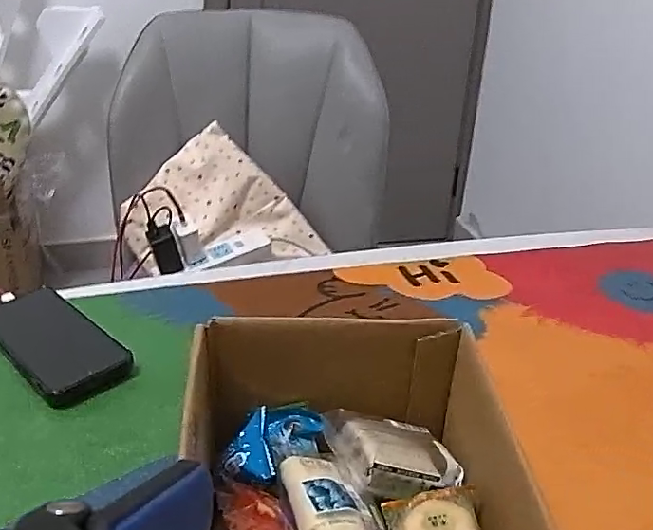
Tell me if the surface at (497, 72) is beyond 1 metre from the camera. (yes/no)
Yes

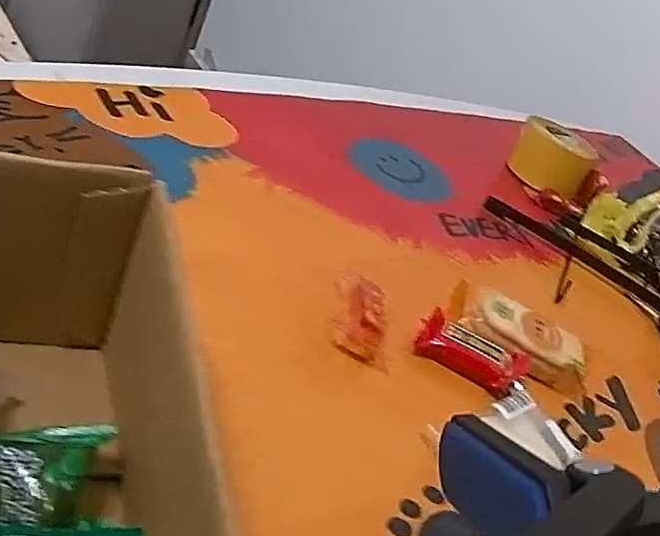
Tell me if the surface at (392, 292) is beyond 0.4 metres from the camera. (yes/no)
Yes

